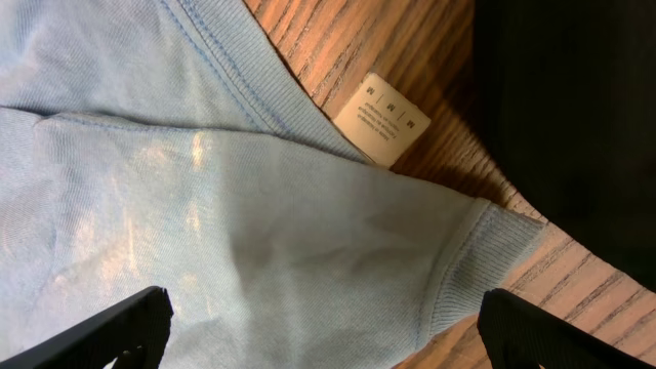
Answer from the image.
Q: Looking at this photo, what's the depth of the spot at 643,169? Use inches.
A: About 4.0 inches
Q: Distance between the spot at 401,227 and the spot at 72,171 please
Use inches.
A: About 5.4 inches
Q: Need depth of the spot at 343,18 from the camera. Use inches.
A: About 4.1 inches
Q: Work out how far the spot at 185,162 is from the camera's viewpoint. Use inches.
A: About 5.1 inches
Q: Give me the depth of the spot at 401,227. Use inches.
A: About 4.6 inches
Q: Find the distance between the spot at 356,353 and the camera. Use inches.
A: About 5.3 inches
